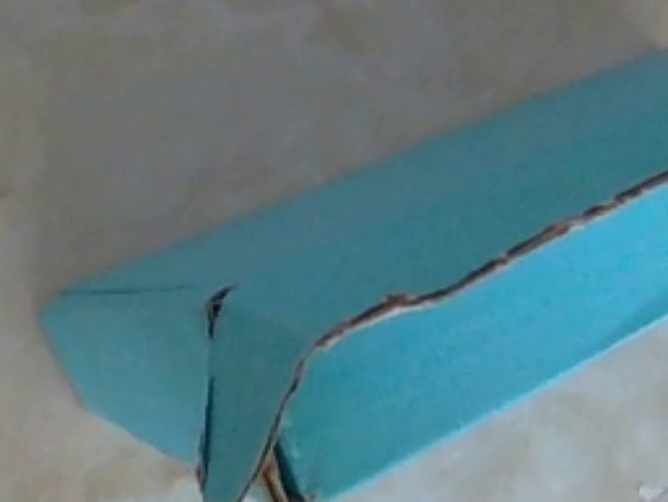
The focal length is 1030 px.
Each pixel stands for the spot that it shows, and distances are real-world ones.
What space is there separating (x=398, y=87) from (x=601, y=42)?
7.2cm

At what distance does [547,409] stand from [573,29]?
11.3 cm

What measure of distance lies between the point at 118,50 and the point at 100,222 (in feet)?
0.142

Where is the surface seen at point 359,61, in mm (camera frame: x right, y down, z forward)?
(7, -52, 277)

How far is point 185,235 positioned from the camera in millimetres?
254

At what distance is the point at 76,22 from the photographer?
0.249m

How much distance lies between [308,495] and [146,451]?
13.6cm

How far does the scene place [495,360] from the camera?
12.7 centimetres

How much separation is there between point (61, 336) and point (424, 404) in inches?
4.98

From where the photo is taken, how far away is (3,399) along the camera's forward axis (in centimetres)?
23.4

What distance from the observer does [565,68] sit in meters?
0.303

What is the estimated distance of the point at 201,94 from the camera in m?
0.259

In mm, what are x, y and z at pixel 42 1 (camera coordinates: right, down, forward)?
(-71, -61, 246)

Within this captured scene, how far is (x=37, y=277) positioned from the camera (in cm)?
23.9

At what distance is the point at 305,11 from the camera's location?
0.273 meters

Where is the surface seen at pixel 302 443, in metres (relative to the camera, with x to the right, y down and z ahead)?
(-0.003, 0.021, 0.113)

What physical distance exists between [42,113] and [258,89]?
0.182 feet

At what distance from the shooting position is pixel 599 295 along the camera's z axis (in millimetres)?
136
